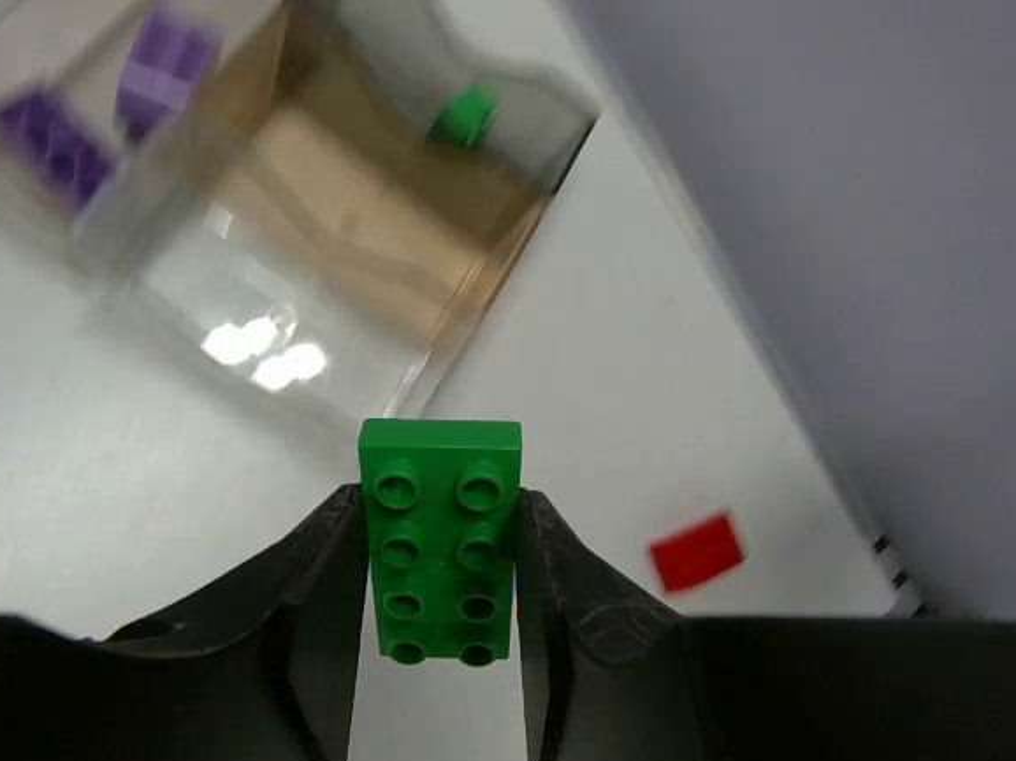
[request] Looking at this picture, how long is the red lego @ x=702, y=552 in inches? Number only.
[reply] 2.1
[request] To pick up the red lego @ x=702, y=552, how wide is it across in inches? Number only.
[reply] 1.2
[request] The green lego @ x=440, y=482 is how far from the camera in inches? Number only.
[reply] 5.4
